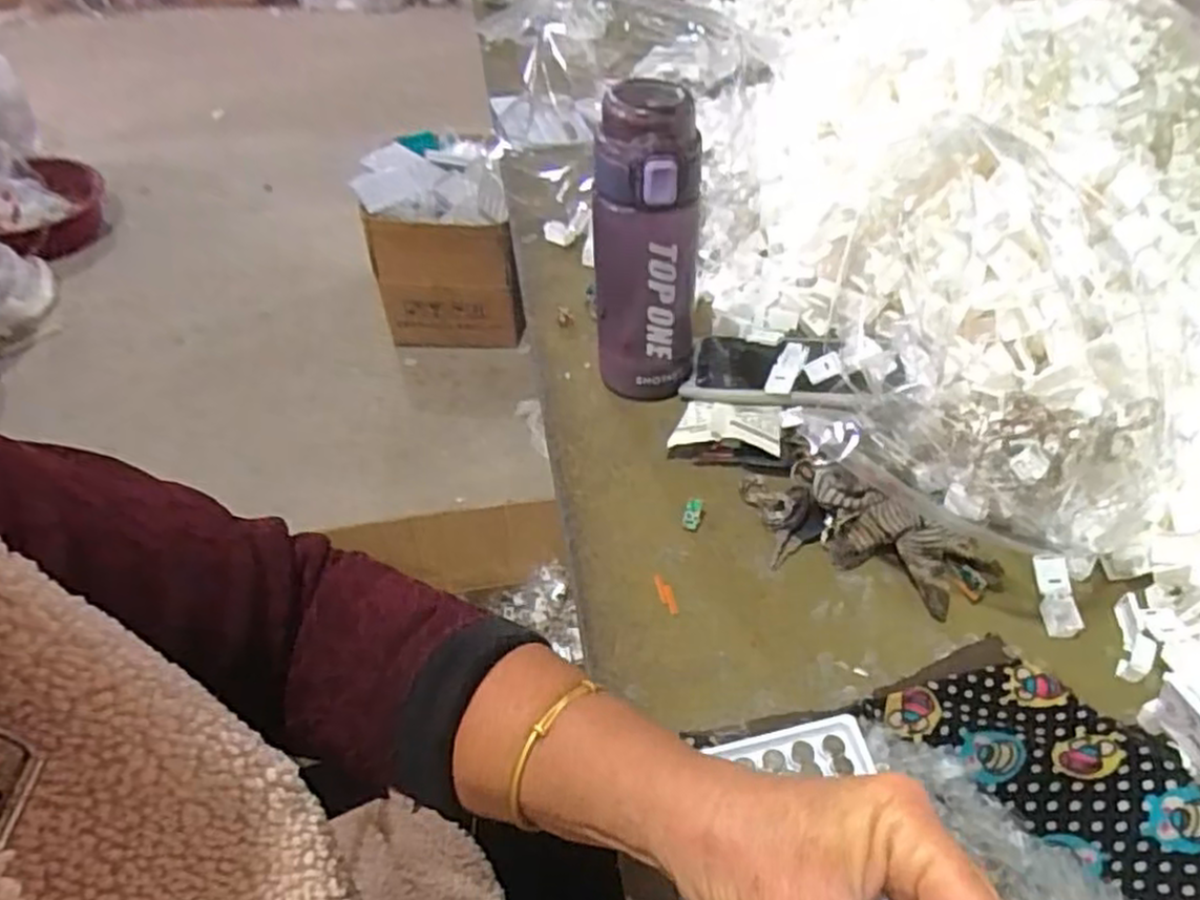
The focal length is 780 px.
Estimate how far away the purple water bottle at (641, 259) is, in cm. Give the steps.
Opposite edges: (647, 78), (647, 401)
Actual size ≈ 22.1 cm
Size in pixels = 401 - 78 = 323 px
Depth = focal length * actual size / size in pixels = 780 * 22.1 / 323 = 53.4 cm
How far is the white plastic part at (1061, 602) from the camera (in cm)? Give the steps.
Opposite edges: (1044, 555), (1068, 639)
Actual size ≈ 5.6 cm
Size in pixels = sqrt((1068 - 1044)^2 + (639 - 555)^2) = 87 px
Depth = focal length * actual size / size in pixels = 780 * 5.6 / 87 = 50.2 cm
